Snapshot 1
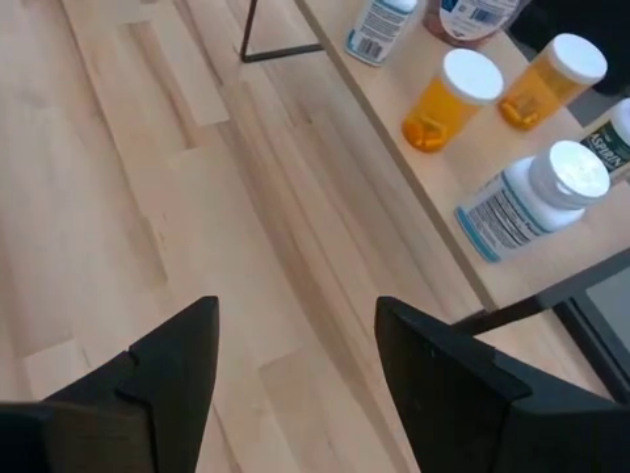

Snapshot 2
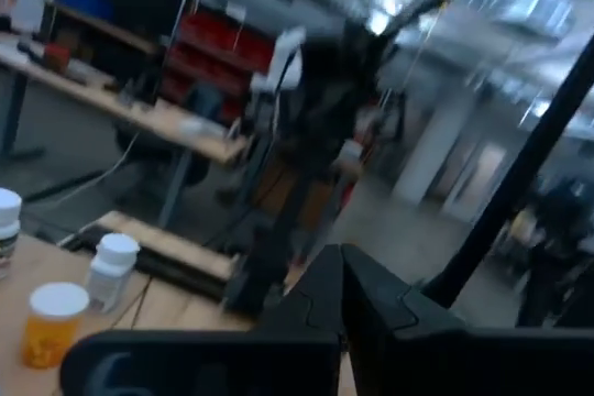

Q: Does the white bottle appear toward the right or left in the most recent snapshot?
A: left
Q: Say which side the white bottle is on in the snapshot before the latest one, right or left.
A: right
